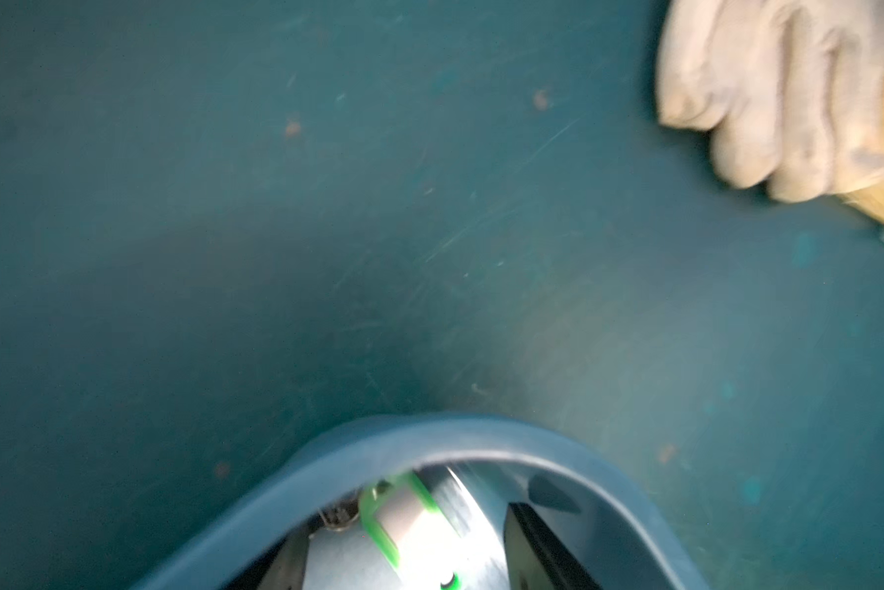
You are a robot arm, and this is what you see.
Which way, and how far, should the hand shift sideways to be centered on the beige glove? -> right by 6.0 in
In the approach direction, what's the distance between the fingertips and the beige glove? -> ~4.1 in
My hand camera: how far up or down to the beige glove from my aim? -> up by 4.3 in
